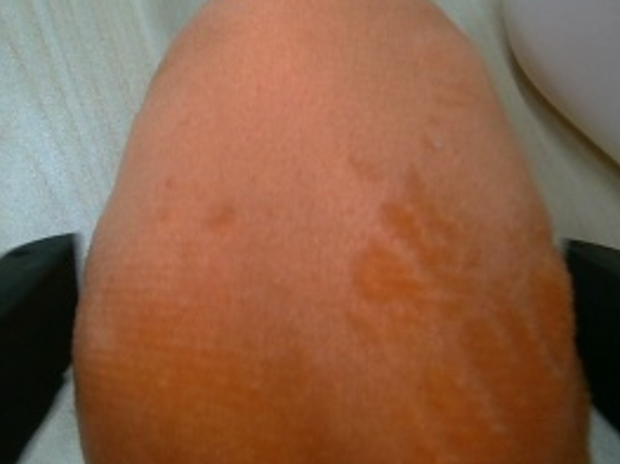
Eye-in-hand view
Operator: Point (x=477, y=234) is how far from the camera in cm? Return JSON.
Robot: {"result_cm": 6.7}
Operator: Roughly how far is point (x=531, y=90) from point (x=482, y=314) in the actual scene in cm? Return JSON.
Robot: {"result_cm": 7.8}
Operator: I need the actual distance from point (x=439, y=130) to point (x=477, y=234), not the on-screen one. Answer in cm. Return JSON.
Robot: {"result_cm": 1.5}
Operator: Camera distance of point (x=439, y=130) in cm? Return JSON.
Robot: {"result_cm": 7.1}
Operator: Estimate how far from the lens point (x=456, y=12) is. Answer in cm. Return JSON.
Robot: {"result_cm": 12.6}
